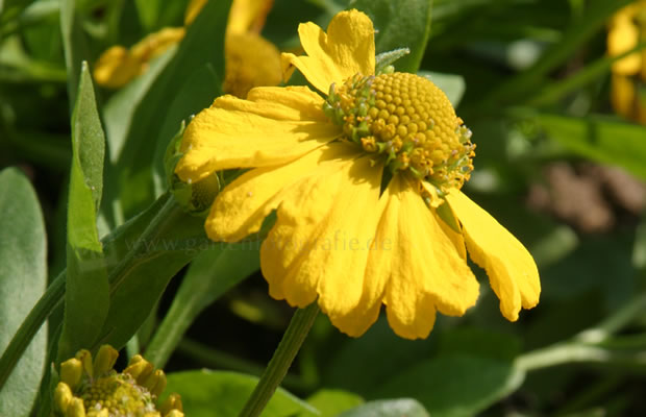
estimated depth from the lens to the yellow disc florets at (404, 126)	17.0 cm
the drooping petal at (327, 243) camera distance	15.2 cm
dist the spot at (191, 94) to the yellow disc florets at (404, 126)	4.3 cm
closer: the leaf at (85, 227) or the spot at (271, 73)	The leaf at (85, 227)
